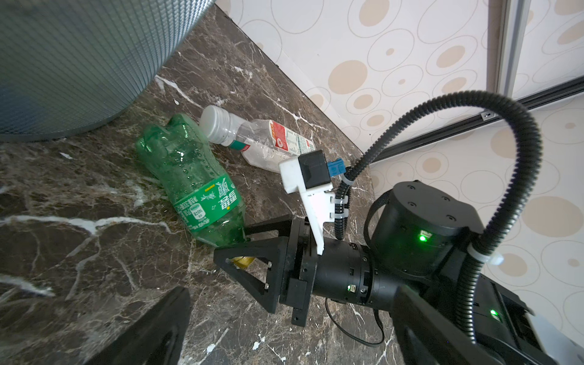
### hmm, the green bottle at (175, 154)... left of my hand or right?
From what I can see, left.

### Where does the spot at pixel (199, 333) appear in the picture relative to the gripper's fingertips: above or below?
In the picture, the spot at pixel (199, 333) is below the gripper's fingertips.

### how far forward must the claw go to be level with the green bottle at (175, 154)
11.0 centimetres forward.

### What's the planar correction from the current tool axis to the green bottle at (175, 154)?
Go 10.1 centimetres left and 2.7 centimetres up.

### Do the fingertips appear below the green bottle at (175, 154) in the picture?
Yes.

